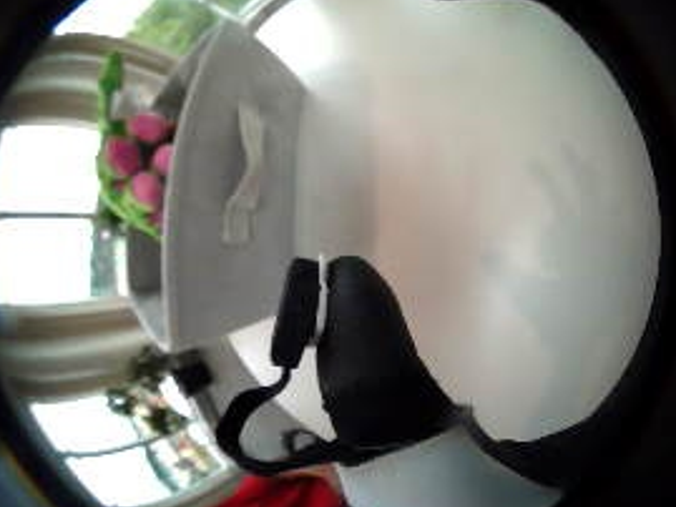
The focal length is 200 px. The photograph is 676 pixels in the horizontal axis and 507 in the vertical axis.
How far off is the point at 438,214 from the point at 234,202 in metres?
0.18

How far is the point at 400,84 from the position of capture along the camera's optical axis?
17.5cm

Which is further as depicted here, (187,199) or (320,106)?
(320,106)

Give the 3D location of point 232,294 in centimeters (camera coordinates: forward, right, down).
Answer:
(14.6, -8.5, 3.7)

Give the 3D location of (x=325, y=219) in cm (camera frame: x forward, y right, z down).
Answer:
(22.6, -1.4, -4.0)

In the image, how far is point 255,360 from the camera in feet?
0.94

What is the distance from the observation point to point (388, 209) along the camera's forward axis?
0.647 ft

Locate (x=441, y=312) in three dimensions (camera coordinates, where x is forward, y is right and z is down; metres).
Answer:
(0.182, 0.101, 0.059)

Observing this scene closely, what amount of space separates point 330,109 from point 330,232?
0.16m

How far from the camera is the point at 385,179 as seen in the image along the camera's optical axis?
19.6 centimetres

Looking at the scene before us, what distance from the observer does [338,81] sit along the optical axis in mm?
204

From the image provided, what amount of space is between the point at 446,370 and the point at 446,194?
0.17m

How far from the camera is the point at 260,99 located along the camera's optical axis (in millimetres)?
158

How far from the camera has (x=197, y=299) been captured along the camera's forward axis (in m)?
0.11

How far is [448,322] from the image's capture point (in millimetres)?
179

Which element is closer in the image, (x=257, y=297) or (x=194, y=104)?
(x=194, y=104)

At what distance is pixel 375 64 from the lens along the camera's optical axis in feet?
0.60

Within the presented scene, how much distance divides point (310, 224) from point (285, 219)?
0.106 ft

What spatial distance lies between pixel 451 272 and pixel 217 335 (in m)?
0.21

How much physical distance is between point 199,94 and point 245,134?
0.05 m

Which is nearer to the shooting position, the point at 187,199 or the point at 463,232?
the point at 187,199
